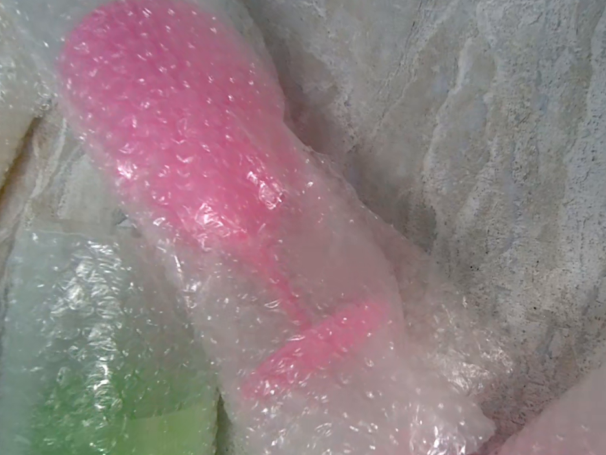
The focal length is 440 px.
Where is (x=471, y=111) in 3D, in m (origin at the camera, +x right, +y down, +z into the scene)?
(0.086, -0.055, 0.213)

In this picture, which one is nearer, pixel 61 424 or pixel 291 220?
pixel 291 220

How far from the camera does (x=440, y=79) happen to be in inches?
8.84

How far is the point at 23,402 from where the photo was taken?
0.811 ft

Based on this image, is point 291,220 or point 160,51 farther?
point 160,51

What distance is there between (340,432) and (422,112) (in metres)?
0.15

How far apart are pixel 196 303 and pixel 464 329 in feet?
0.40

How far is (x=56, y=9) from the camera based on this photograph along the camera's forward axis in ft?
0.76

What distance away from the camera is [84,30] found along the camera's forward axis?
22.5cm

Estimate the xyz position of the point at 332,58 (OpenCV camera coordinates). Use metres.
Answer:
(0.020, -0.089, 0.264)

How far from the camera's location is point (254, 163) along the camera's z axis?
0.20 m

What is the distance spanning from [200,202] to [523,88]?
0.16 m

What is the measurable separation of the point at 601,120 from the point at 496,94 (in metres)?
0.05

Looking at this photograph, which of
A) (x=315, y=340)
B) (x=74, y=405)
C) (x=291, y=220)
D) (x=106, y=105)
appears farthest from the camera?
(x=74, y=405)

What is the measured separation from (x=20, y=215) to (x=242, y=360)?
0.30 m

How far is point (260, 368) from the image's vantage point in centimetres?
17.5

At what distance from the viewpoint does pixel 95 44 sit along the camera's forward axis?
223 millimetres

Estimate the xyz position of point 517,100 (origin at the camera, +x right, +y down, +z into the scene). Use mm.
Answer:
(104, -58, 200)

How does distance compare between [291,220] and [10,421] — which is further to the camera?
[10,421]

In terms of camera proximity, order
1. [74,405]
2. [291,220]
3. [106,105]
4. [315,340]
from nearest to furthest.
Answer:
[315,340]
[291,220]
[106,105]
[74,405]

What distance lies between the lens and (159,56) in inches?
8.58

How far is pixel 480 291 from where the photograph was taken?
0.649ft

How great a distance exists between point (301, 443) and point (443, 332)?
86 mm
